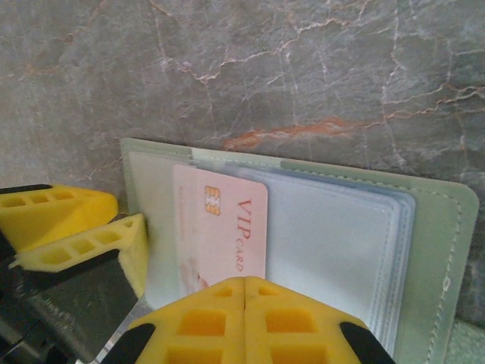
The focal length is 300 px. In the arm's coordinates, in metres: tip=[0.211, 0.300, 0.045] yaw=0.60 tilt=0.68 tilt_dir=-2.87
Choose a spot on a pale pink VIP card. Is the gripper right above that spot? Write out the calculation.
Pale pink VIP card: pixel (221, 223)
Where the gripper would land: (285, 259)
Error right in the image ≈ -0.031 m
Error up in the image ≈ 0.008 m
Image right, in the arm's axes = (cos(yaw), sin(yaw)) = (cos(0.60), sin(0.60)) = (0.825, 0.565)
Image up, in the arm's axes = (-sin(yaw), cos(yaw)) = (-0.565, 0.825)
Move = error right · image right + error up · image up = -0.031 · (0.825, 0.565) + 0.008 · (-0.565, 0.825) = (-0.030, -0.011) m
Target = tip + move = (0.211, 0.300) + (-0.030, -0.011) = (0.181, 0.289) m
Length of the move = √((-0.030)² + (-0.011)²) = 0.032 m
Lined up (within 0.02 m)? 0.032 ≥ 0.02, so no
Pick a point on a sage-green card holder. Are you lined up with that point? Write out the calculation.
Sage-green card holder: pixel (443, 250)
Where the gripper would land: (285, 259)
Error right in the image ≈ 0.047 m
Error up in the image ≈ 0.016 m
Image right, in the arm's axes = (cos(yaw), sin(yaw)) = (cos(0.60), sin(0.60)) = (0.825, 0.565)
Image up, in the arm's axes = (-sin(yaw), cos(yaw)) = (-0.565, 0.825)
Move = error right · image right + error up · image up = 0.047 · (0.825, 0.565) + 0.016 · (-0.565, 0.825) = (0.030, 0.040) m
Target = tip + move = (0.211, 0.300) + (0.030, 0.040) = (0.241, 0.340) m
Length of the move = √(0.030² + 0.040²) = 0.050 m
Lined up (within 0.02 m)? 0.050 ≥ 0.02, so no
